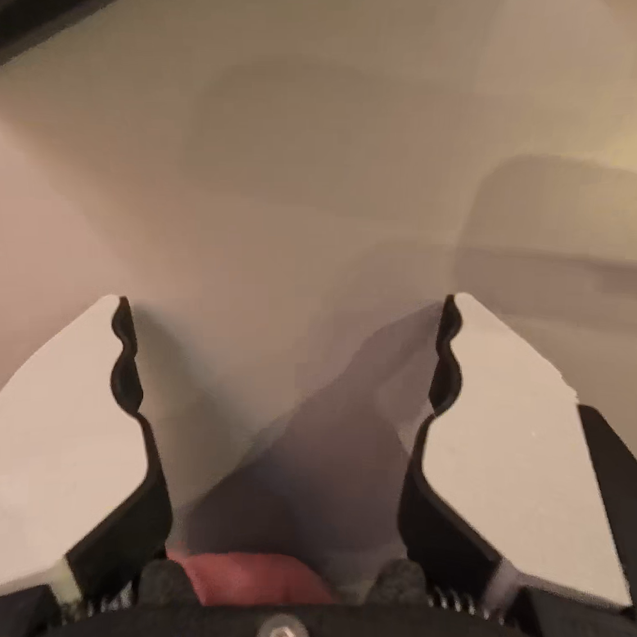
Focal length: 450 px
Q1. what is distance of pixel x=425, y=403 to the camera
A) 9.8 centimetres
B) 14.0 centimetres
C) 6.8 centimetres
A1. B

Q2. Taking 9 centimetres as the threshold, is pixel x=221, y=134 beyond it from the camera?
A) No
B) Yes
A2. B

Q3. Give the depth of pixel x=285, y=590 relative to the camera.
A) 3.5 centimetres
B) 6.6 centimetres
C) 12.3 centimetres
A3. C

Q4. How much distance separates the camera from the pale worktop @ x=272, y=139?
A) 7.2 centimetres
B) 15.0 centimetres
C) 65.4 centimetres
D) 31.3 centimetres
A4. B

